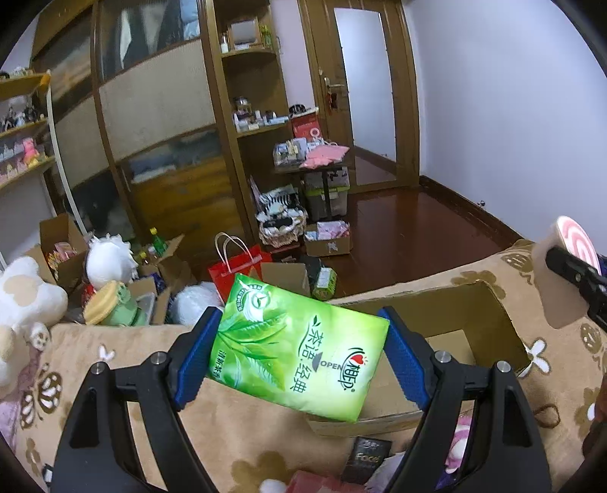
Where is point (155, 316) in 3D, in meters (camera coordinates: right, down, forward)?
(-0.491, 0.233, 0.661)

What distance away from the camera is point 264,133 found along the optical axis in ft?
4.075

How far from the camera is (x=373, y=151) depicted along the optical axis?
1802 mm

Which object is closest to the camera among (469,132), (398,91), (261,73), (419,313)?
(419,313)

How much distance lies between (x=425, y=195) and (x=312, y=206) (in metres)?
1.116

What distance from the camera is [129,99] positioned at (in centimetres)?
77.1

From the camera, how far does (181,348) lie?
0.250 feet

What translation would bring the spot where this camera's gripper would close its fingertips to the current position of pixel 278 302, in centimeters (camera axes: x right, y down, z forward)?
(-0.9, -1.2, -3.4)

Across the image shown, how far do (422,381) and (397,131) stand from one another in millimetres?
2085

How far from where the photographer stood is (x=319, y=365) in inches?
3.44

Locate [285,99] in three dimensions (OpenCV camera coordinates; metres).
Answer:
(-0.087, -0.876, 1.177)

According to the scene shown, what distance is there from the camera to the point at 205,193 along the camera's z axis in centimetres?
121.9

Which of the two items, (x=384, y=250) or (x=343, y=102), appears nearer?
(x=384, y=250)

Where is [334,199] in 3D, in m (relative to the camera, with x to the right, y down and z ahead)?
(0.224, -0.317, 1.507)

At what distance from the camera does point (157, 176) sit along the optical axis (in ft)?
3.665

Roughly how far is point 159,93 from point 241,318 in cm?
125.9

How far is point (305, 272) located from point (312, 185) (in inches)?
32.03

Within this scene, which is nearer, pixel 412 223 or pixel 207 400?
pixel 207 400

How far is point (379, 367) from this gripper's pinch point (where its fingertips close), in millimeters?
242

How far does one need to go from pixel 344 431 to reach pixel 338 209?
1.473m

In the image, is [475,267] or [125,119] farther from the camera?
[125,119]

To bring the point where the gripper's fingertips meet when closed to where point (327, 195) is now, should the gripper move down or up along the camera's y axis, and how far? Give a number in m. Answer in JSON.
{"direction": "up", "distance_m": 0.318}

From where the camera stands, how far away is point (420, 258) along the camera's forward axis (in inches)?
46.49

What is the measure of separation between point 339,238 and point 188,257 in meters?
0.928

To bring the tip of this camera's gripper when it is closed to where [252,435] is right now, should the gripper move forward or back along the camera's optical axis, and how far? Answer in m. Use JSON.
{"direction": "forward", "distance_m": 0.102}

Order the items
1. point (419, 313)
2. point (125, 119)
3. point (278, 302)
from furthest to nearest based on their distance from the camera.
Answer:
point (125, 119), point (419, 313), point (278, 302)

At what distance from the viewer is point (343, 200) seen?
1540 millimetres
